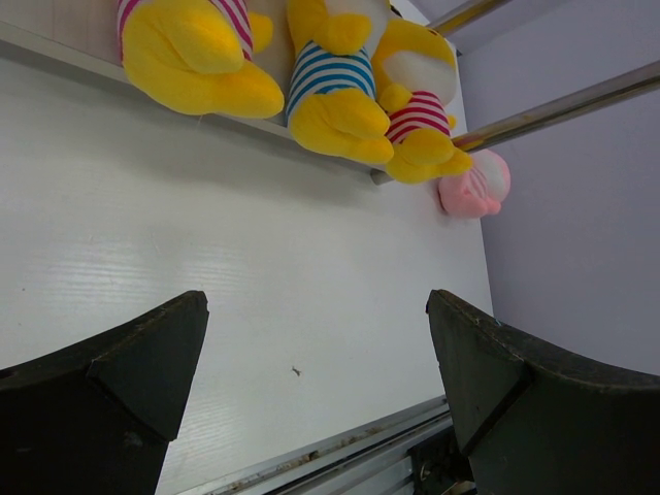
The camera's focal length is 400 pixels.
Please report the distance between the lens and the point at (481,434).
10.0 cm

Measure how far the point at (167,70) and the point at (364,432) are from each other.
39.6 cm

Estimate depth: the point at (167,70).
22.0 cm

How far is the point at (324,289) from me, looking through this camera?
44.1 cm

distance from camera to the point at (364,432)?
44.7 cm

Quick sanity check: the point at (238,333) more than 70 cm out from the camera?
No

